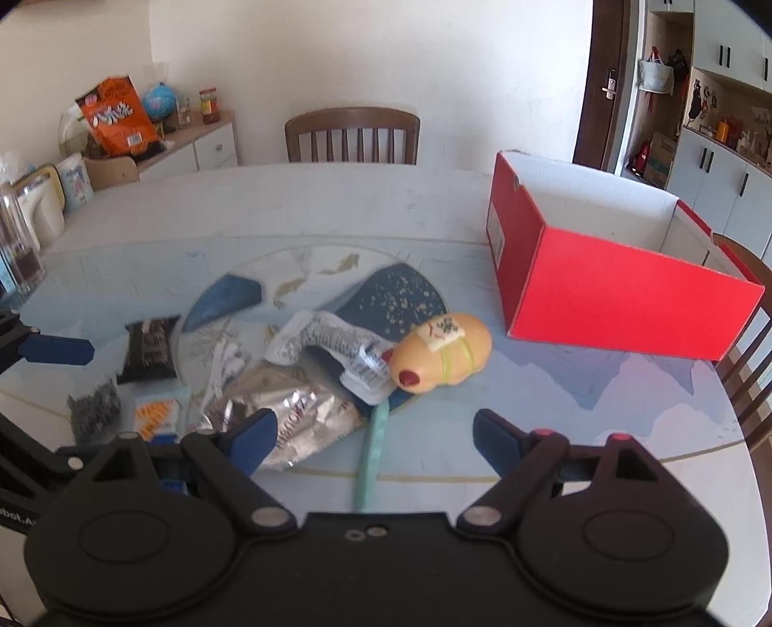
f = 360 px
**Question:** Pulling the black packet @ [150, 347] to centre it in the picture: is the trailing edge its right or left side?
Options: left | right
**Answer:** left

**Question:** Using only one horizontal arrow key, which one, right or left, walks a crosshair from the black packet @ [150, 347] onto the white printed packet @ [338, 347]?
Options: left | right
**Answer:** right

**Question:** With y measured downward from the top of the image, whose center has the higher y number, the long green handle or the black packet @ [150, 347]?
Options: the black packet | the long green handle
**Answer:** the long green handle

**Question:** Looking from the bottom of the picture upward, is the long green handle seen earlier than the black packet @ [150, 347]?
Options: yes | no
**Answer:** yes

